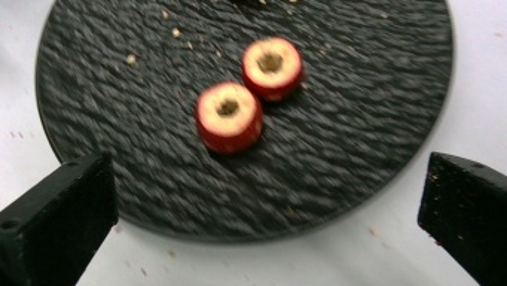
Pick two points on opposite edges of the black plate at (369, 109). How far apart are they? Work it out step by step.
Actual size ~ 18.9 cm
Opposite edges: (37, 101), (443, 101)
Apparent size = 443 - 37 = 406 px
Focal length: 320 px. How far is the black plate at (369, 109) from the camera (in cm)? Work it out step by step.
Depth = focal length * actual size / apparent size = 320 * 18.9 / 406 = 14.9 cm
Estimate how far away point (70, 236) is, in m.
0.069
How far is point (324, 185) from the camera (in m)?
0.134
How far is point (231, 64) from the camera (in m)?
0.172
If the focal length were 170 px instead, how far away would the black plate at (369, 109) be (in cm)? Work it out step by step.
Depth = focal length * actual size / apparent size = 170 * 18.9 / 406 = 7.9 cm
